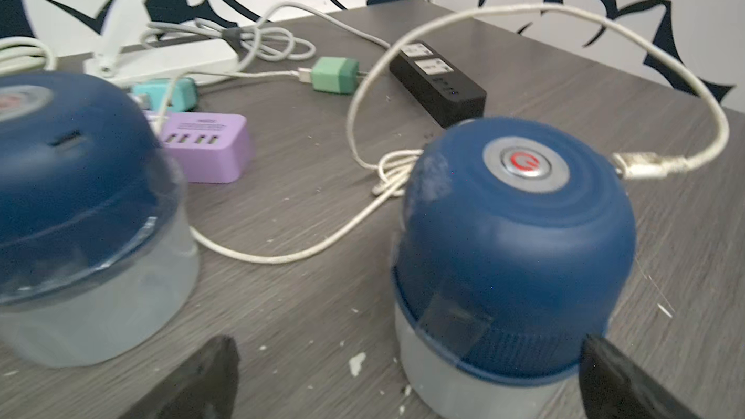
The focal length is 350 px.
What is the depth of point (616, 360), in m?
0.082
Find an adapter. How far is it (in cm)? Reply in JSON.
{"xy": [451, 96], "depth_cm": 35.2}
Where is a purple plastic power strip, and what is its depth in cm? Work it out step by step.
Pixel: (206, 139)
Endpoints: (206, 113), (206, 182)
Apparent size = 182 - 113 = 69 px
Actual size ≈ 5.4 cm
Distance = focal length * actual size / apparent size = 350 * 5.4 / 69 = 27.4 cm
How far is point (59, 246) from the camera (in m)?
0.132
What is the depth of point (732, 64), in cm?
47.1
